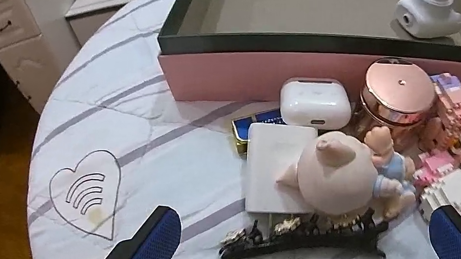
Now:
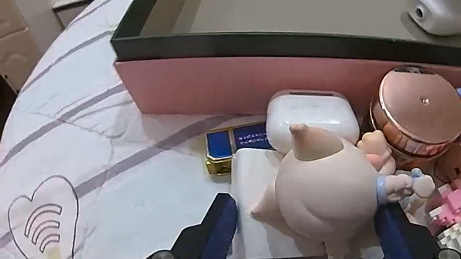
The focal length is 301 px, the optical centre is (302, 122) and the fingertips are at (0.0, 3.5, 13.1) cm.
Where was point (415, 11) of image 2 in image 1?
[403, 18]
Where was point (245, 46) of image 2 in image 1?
[261, 43]
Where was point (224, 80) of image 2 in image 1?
[245, 70]
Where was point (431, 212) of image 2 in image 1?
[413, 174]
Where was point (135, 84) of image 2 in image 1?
[173, 74]
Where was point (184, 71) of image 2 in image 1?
[216, 62]
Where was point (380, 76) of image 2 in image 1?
[367, 66]
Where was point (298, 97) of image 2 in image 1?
[305, 84]
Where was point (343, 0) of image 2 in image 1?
[342, 10]
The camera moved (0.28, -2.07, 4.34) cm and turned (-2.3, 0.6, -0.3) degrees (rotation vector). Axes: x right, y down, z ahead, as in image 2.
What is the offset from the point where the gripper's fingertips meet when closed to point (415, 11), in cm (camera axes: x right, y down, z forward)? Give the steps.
Match in image 1: (403, 18)
Lens distortion: too large to triangulate
Depth ≈ 22.6 cm
Right of the camera ≈ 9.4 cm
Down from the camera ≈ -9.2 cm
Offset = (right, down, depth) - fingertips = (9.4, -9.2, 22.6) - (0.0, 3.5, 13.1) = (9.4, -12.7, 9.5) cm
Would closing now pinch that exact spot? no
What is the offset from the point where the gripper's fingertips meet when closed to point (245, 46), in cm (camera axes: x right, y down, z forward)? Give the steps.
Match in image 1: (261, 43)
Lens distortion: small
Corrected for the turn = (261, 43) rotated by (2.3, -0.6, 0.3) degrees = (258, 30)
Disparity in y = 30 - 46 = -16 px
Pixels from centre = 30 - 122 = -92 px
Depth = (focal length * move down - pixels from centre * move ahead) / disparity = (301 * (-2.07) - (-92) * 4.34) / (-16) = (-623.07 - (-399.28)) / (-16) = -223.79 / (-16) = 14.0 cm
Right of the camera ≈ -2.7 cm
Down from the camera ≈ -3.7 cm
Offset = (right, down, depth) - fingertips = (-2.7, -3.7, 14.0) - (0.0, 3.5, 13.1) = (-2.7, -7.2, 0.9) cm
Would closing now pinch that exact spot? no
